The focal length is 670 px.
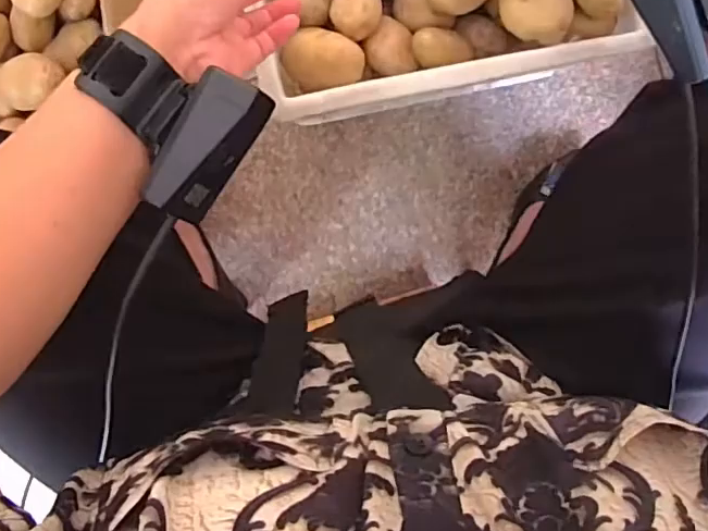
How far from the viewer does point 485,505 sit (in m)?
0.23

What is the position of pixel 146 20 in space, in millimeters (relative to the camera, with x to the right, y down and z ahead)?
(-101, -114, 295)

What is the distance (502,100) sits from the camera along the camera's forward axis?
2.456ft

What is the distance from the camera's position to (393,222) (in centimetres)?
77.2

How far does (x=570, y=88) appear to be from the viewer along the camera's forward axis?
0.75 meters

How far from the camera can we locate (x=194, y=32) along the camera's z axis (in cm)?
30.7

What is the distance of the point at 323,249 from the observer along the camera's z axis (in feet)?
2.52

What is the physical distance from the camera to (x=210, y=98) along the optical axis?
0.932 feet

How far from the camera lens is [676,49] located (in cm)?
25.7

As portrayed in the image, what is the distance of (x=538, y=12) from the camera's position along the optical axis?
466 mm

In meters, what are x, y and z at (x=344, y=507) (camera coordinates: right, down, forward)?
(-0.003, 0.089, 0.235)
